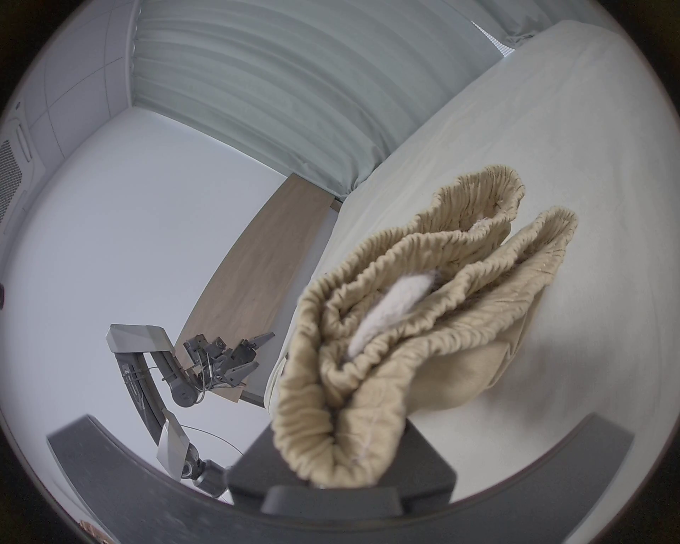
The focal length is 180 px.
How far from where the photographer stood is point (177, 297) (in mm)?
755

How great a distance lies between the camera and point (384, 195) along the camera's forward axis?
716 millimetres

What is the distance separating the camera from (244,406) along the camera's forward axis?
0.707m

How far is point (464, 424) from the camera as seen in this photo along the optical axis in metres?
0.142

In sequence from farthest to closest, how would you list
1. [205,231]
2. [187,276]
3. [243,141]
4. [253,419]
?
[243,141] > [205,231] > [187,276] > [253,419]

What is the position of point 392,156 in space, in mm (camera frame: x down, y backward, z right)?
(-682, -945, 317)

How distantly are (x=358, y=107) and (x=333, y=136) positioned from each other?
238mm

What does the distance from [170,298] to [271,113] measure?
1.279 m

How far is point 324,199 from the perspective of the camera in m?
1.356

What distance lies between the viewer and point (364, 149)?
102.5 centimetres

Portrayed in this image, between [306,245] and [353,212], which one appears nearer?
[353,212]

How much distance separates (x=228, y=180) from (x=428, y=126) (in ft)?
4.214

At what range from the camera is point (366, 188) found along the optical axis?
1.054 metres

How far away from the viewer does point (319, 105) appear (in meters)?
0.848

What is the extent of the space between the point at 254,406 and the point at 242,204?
1.188 metres

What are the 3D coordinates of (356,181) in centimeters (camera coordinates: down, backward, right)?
(-66.5, -126.0, 12.8)

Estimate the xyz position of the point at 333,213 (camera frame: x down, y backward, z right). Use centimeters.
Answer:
(-45.1, -136.7, -4.3)

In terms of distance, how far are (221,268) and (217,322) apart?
0.286 m

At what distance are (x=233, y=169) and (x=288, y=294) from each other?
103.1 cm

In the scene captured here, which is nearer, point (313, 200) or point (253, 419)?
point (253, 419)

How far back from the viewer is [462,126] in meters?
0.419

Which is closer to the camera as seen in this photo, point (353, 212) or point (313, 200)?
point (353, 212)

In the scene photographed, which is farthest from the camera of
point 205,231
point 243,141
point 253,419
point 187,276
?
point 243,141
